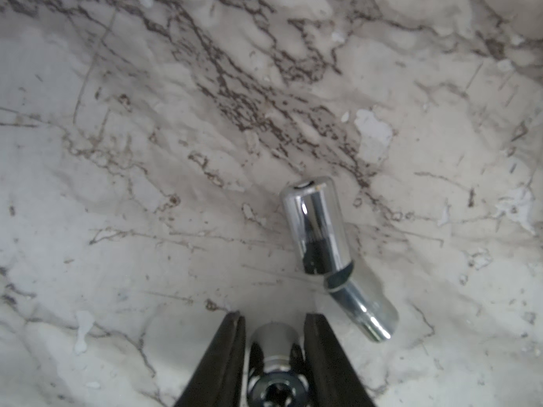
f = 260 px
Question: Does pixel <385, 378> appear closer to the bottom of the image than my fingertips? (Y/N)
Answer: Y

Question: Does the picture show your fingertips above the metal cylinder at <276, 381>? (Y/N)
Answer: Y

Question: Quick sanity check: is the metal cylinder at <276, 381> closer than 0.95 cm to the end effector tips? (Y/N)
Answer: N

